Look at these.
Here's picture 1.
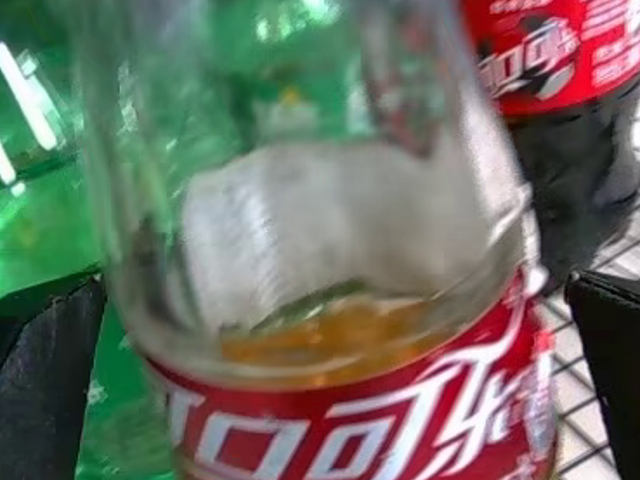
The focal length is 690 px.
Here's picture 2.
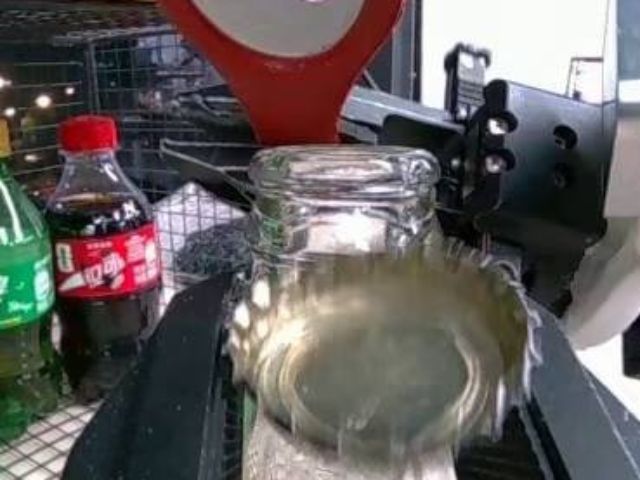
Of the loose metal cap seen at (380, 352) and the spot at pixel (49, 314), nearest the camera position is the loose metal cap seen at (380, 352).
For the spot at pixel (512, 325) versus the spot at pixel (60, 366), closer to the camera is the spot at pixel (512, 325).
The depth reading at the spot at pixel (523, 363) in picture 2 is 2.8 inches.
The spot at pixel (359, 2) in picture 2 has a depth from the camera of 3.5 inches.
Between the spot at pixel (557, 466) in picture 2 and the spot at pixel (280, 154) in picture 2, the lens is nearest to the spot at pixel (557, 466) in picture 2.
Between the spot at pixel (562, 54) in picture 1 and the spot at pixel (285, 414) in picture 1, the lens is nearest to the spot at pixel (285, 414) in picture 1.
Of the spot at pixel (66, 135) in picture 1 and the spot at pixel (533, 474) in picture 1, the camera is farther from the spot at pixel (66, 135) in picture 1.
